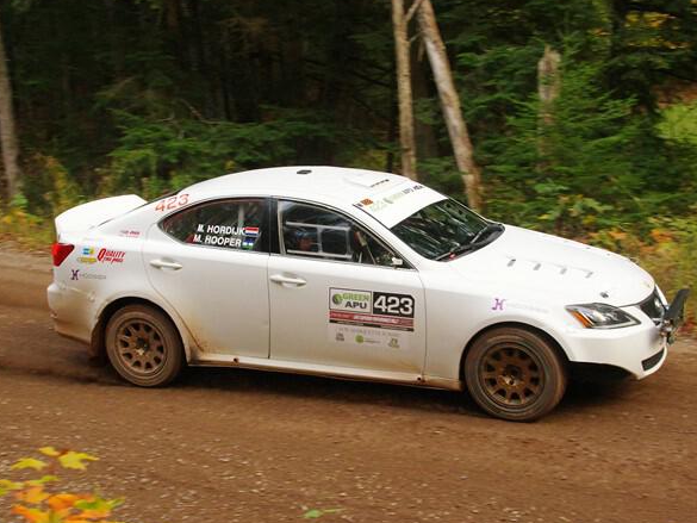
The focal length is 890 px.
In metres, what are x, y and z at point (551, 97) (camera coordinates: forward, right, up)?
(12.52, 2.89, 2.34)

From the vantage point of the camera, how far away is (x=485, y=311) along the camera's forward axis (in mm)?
6480

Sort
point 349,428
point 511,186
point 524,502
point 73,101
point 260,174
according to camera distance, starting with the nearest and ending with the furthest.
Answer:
point 524,502, point 349,428, point 260,174, point 511,186, point 73,101

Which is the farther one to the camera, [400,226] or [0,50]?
[0,50]

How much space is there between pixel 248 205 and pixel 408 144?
635 centimetres

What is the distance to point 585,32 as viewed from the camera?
48.5 ft

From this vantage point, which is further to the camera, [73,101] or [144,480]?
[73,101]

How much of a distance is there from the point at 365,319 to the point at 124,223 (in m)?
2.41

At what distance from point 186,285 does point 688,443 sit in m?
4.04

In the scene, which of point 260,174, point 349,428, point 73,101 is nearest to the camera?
point 349,428

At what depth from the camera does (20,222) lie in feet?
48.7

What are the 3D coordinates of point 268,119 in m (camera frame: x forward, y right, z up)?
(16.58, -1.48, 2.64)

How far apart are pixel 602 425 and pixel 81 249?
457cm

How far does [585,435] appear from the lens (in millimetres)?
6296

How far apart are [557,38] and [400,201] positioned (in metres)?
8.52

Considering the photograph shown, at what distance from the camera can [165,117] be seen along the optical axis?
15.8 metres

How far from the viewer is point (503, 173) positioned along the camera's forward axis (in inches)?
496

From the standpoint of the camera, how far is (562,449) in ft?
19.9

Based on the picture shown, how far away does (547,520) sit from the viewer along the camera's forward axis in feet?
16.9

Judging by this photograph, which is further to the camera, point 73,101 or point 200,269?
point 73,101

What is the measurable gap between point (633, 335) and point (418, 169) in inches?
326

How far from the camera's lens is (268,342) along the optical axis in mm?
7172

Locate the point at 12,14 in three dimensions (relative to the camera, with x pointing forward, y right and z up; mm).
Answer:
(20128, -7521, 5531)
